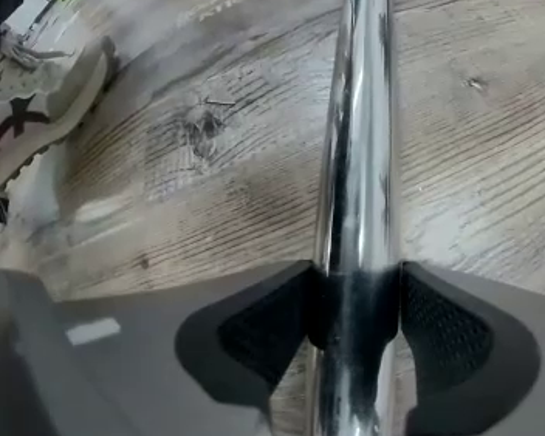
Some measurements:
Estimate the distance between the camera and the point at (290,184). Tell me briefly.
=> It's roughly 12.5 centimetres from the lens.
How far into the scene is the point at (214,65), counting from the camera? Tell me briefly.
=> 16.5 centimetres.
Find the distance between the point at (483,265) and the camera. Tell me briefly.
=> About 8.0 centimetres from the camera.
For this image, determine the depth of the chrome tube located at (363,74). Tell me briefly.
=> Roughly 10.5 centimetres.
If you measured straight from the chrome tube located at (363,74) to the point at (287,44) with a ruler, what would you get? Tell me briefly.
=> About 7.0 centimetres, straight-line.
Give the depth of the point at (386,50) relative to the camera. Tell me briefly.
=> Around 10.2 centimetres.
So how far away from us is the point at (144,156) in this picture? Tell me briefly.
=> Close to 18.1 centimetres.
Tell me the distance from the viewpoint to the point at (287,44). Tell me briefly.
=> That's 13.9 centimetres.
